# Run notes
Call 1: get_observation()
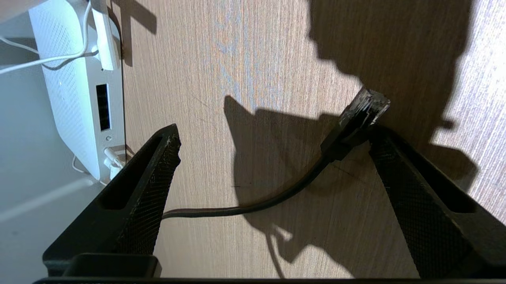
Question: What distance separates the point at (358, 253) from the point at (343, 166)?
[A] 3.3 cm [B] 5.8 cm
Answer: [B]

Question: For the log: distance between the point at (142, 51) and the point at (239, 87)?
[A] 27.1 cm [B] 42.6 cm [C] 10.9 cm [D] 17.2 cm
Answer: [C]

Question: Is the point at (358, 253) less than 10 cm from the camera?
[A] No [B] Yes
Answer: [A]

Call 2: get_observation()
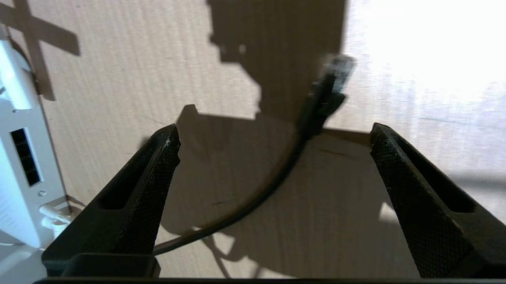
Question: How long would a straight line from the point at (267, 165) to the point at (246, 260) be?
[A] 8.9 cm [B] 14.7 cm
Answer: [A]

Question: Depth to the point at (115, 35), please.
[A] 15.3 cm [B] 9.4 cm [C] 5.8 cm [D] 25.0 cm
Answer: [A]

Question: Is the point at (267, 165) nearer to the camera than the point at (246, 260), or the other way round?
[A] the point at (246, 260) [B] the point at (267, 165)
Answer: [B]

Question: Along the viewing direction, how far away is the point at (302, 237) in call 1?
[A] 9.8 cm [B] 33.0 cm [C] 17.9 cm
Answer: [C]

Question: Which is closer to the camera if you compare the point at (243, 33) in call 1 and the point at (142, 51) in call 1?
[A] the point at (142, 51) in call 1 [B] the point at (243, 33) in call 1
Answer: [B]

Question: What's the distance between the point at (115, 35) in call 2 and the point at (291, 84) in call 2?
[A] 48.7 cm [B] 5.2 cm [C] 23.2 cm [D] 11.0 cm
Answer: [D]

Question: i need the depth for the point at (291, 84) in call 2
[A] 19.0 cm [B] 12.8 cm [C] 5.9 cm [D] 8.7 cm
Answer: [B]

